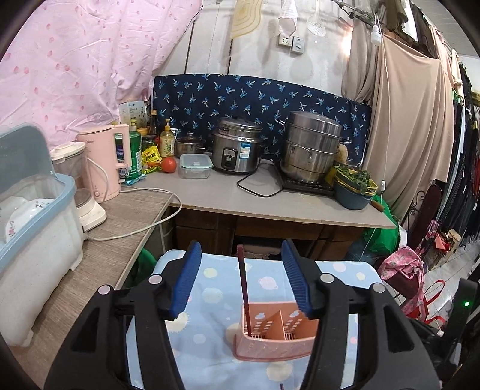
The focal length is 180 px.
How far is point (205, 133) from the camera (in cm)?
111.7
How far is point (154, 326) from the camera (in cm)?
4.8
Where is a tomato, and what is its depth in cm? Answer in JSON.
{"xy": [169, 164], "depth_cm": 81.8}
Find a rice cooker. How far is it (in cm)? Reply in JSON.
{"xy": [237, 141], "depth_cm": 82.5}
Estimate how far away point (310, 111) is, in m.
1.002
